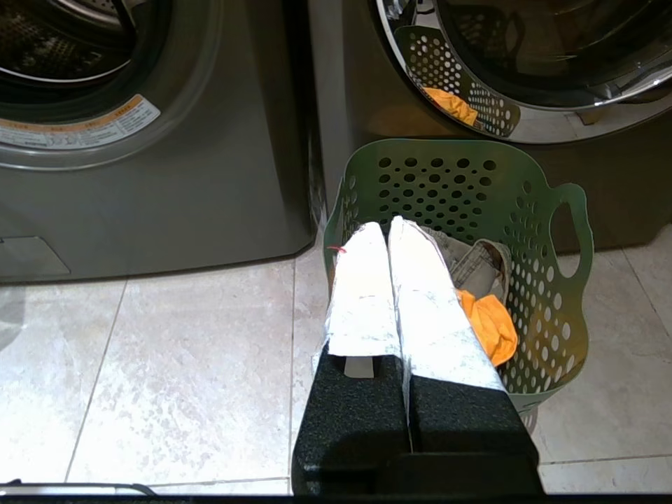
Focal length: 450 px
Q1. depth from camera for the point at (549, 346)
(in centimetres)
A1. about 53.0 centimetres

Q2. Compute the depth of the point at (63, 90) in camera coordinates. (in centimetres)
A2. about 67.9 centimetres

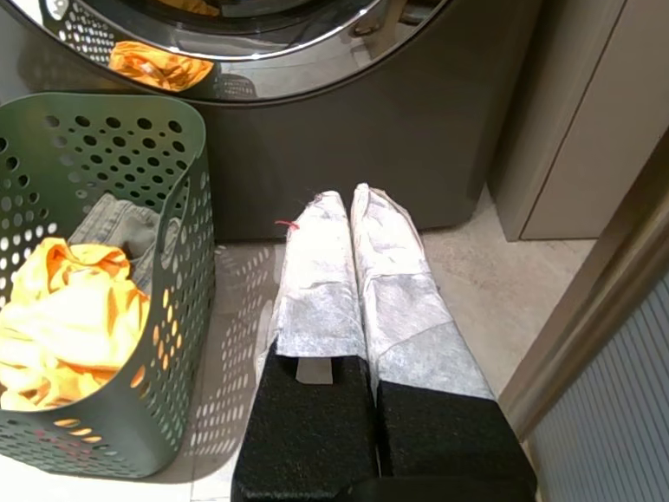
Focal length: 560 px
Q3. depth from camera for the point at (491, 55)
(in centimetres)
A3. about 64.8 centimetres

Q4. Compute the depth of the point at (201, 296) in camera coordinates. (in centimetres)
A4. about 69.2 centimetres

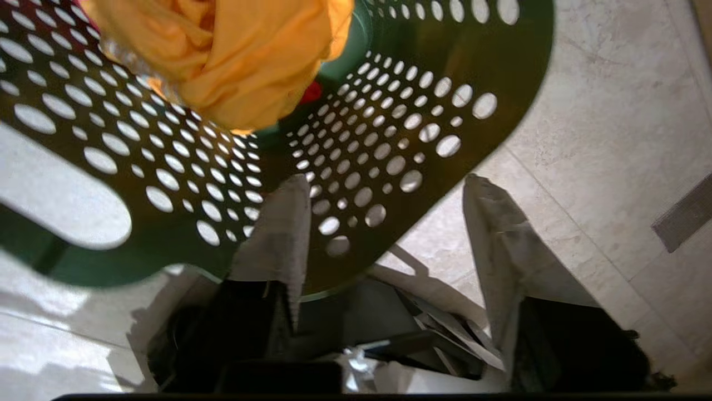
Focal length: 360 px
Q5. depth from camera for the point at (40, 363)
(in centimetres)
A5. about 55.8 centimetres

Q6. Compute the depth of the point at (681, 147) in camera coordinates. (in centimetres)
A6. about 76.5 centimetres

